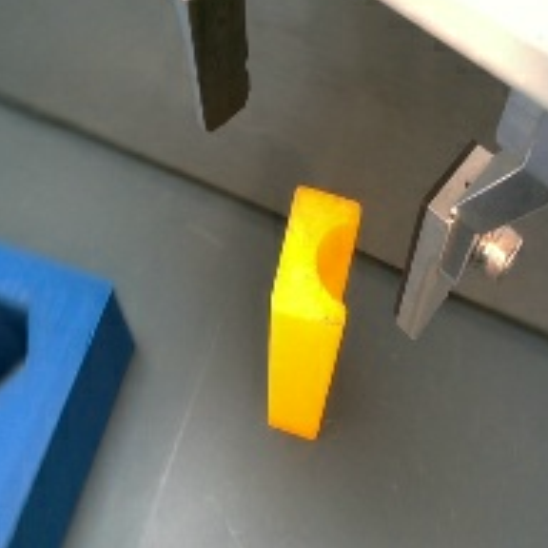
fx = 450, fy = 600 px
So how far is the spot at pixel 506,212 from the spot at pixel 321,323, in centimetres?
7.9 cm
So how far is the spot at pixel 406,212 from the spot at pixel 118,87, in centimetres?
21.0 cm
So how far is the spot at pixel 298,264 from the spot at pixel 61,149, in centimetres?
23.9 cm
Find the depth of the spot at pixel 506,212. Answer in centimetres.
10.1 cm
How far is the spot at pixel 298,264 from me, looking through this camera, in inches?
6.9 in
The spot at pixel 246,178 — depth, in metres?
0.305 m
